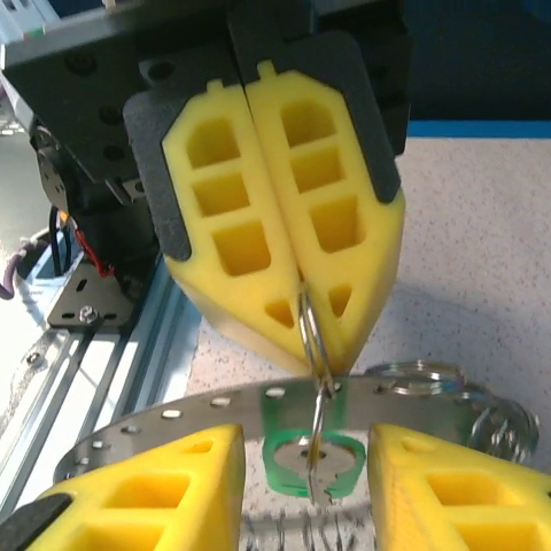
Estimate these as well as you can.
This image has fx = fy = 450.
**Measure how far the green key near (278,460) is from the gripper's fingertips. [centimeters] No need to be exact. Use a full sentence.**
Measured from the fingertips, the green key near (278,460) is 1 centimeter away.

